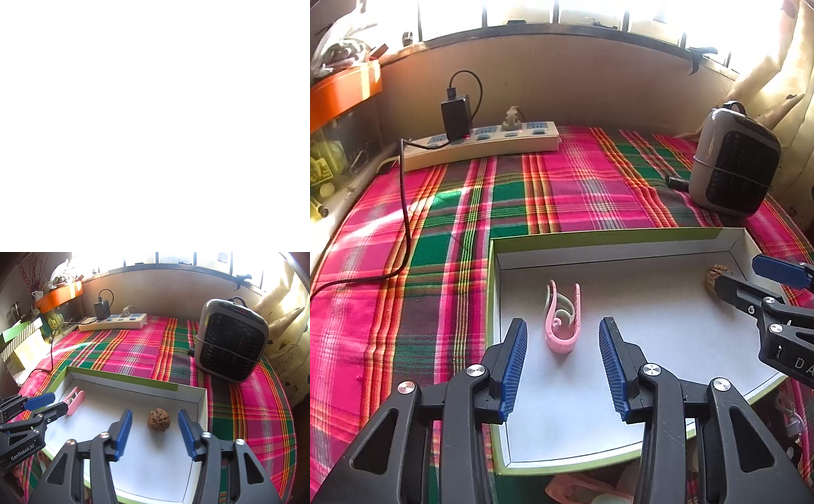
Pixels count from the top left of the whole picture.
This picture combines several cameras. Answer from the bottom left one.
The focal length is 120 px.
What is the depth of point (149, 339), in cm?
28.5
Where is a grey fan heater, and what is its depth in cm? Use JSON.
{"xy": [232, 341], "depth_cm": 13.9}
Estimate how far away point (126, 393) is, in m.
0.18
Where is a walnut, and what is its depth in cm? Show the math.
Position in the image: (158, 419)
Edges: (146, 420), (170, 420)
Span in pixels = 170 - 146 = 24 px
Actual span ~ 2.7 cm
Depth = focal length * actual span / span in pixels = 120 * 2.7 / 24 = 13.5 cm
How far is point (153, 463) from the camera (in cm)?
11.7
